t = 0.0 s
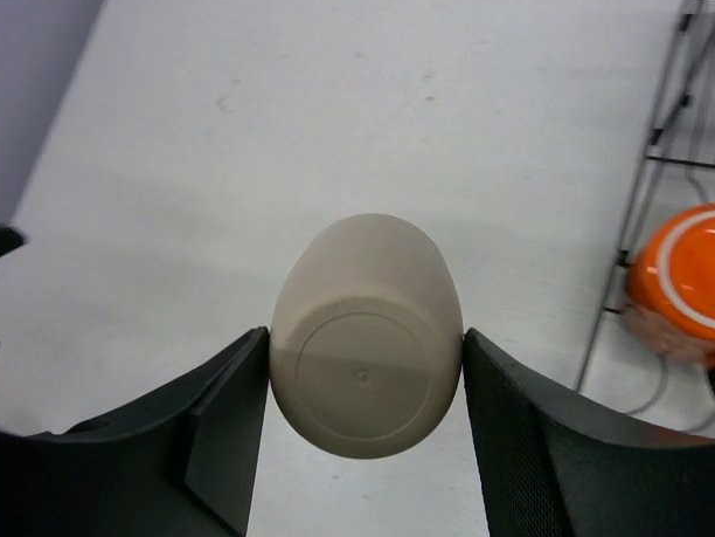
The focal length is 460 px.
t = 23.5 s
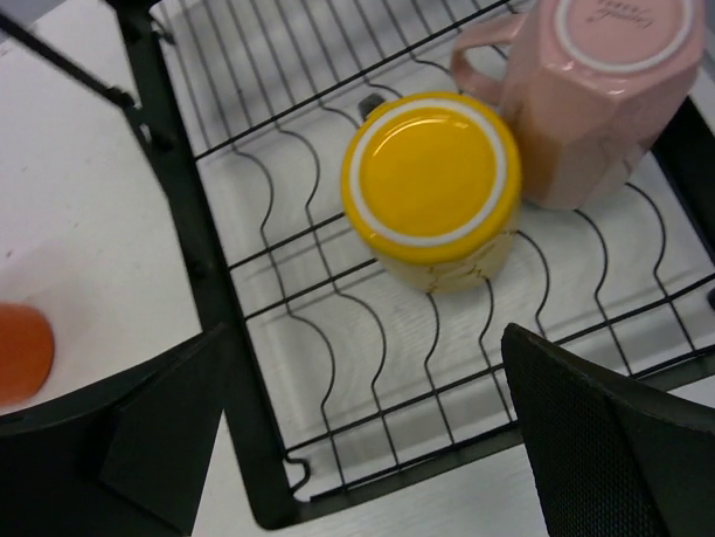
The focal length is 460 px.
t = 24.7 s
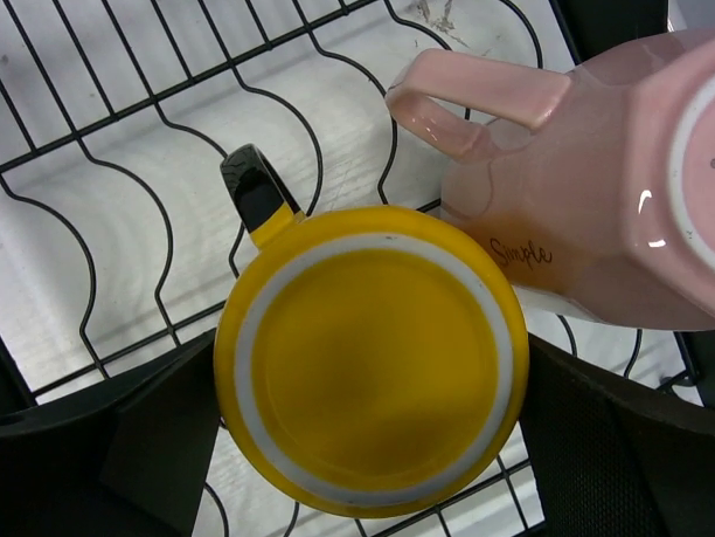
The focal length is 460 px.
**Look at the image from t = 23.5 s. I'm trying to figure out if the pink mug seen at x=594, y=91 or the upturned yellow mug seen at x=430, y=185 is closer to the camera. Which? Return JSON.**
{"estimate": "pink mug"}

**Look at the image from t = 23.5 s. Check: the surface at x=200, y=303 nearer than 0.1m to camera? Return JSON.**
{"estimate": false}

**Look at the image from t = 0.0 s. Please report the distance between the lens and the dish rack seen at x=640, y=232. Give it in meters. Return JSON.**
{"estimate_m": 0.366}

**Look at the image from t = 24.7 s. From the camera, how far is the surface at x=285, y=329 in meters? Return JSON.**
{"estimate_m": 0.113}

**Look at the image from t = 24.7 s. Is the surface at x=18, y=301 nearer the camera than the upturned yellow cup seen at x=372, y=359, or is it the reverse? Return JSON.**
{"estimate": "upturned yellow cup seen at x=372, y=359"}

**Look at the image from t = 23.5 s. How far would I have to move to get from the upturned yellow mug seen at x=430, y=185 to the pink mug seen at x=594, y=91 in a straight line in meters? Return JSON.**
{"estimate_m": 0.072}

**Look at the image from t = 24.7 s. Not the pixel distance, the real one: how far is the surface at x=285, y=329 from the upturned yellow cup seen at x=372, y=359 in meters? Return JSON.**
{"estimate_m": 0.023}

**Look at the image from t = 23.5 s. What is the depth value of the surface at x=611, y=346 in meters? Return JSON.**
{"estimate_m": 0.265}

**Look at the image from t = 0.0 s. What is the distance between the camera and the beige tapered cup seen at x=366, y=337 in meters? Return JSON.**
{"estimate_m": 0.124}

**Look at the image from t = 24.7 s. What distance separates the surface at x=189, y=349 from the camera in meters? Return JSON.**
{"estimate_m": 0.122}

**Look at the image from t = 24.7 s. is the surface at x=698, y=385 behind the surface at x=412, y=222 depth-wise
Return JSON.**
{"estimate": true}

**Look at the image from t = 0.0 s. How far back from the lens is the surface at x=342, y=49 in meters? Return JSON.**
{"estimate_m": 0.523}

